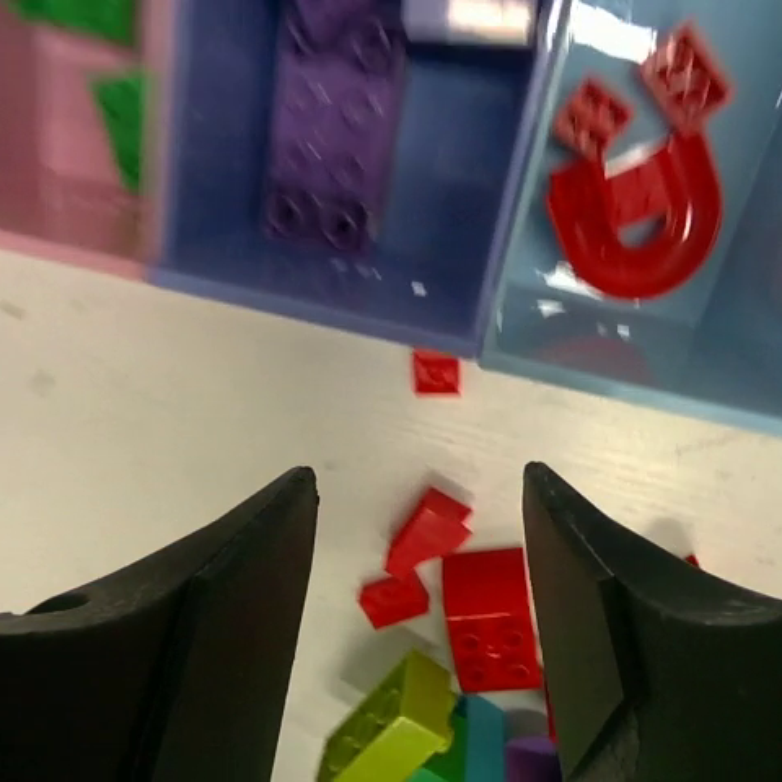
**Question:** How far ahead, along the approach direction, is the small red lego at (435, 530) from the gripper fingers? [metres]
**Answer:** Approx. 0.028 metres

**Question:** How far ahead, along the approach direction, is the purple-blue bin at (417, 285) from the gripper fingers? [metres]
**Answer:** Approx. 0.053 metres

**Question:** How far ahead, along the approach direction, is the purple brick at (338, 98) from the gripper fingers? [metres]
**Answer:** Approx. 0.086 metres

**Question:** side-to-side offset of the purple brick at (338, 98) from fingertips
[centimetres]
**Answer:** Left by 2.1 centimetres

